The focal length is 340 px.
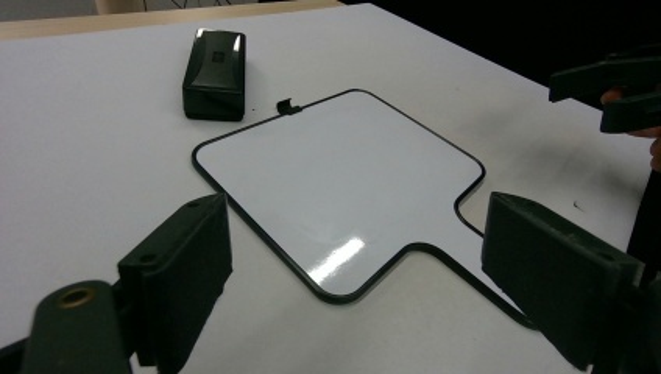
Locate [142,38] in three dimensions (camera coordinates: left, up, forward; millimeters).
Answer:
(205, 162, 365)

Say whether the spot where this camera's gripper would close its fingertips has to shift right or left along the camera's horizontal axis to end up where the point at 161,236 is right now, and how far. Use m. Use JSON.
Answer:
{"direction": "left", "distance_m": 0.047}

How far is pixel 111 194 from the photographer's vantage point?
0.692 feet

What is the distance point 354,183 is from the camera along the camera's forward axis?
258mm

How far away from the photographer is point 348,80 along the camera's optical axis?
0.391 m

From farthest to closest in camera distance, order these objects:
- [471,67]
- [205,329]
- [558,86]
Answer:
[471,67] > [558,86] > [205,329]

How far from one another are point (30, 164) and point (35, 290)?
0.097m

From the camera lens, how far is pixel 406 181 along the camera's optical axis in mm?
271

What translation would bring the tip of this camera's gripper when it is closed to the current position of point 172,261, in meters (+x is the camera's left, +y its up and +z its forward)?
(0.041, -0.007, -0.047)

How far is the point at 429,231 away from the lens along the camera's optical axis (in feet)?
0.778

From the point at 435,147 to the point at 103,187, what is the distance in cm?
26.5

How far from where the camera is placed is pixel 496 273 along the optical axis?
91mm

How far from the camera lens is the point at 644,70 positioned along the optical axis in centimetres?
27.1

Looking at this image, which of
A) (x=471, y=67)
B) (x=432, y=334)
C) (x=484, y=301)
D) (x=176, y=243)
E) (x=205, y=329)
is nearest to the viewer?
(x=176, y=243)

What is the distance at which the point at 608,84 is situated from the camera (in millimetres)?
284

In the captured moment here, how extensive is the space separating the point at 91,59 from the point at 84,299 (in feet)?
1.122

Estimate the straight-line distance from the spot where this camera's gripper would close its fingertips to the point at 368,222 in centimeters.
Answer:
12.1

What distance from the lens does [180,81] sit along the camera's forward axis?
0.318 meters

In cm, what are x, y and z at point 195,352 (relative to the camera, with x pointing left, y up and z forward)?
(6.3, -7.7, 15.7)

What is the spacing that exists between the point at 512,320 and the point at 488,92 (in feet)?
1.122

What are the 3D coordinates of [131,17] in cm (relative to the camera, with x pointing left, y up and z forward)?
(25.9, 22.1, 43.7)

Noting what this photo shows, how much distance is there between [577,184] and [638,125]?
0.372ft

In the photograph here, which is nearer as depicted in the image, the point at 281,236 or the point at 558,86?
the point at 281,236

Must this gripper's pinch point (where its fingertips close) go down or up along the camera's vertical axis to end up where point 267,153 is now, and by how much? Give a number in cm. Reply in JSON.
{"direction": "up", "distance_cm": 3.4}

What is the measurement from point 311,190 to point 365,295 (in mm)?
84

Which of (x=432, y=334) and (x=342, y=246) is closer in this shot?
(x=432, y=334)

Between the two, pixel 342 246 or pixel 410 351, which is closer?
pixel 410 351
